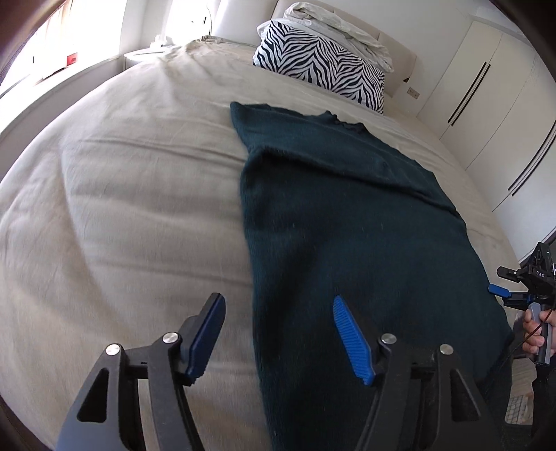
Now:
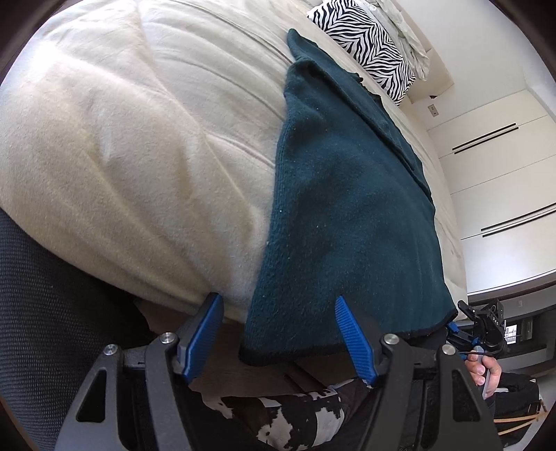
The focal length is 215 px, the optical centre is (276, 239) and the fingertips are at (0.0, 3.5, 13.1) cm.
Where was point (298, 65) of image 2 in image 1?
[249, 167]
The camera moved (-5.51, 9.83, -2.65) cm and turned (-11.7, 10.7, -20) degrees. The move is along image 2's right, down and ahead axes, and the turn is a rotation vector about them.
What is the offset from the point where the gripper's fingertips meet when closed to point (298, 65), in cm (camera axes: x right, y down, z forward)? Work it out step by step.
Match in image 1: (249, 167)
Lens distortion: too large to triangulate
Depth by eye ≈ 20.1 cm
Right of the camera ≈ 2.7 cm
Down from the camera ≈ -21.7 cm
From the fingertips = (right, down, depth) - fingertips = (2.7, -21.7, 20.1) - (0.0, 3.5, 13.1) = (2.7, -25.2, 7.0) cm
Would closing now pinch that exact spot? no
